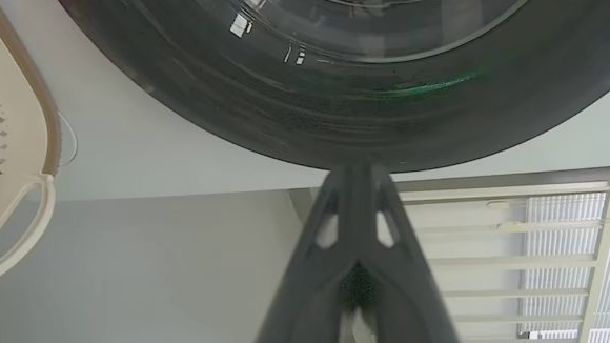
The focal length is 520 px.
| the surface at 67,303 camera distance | 72.6 cm |
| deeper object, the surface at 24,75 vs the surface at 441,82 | The surface at 24,75 |
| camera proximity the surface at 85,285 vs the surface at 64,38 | The surface at 64,38 |
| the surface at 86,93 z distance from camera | 48.8 cm |
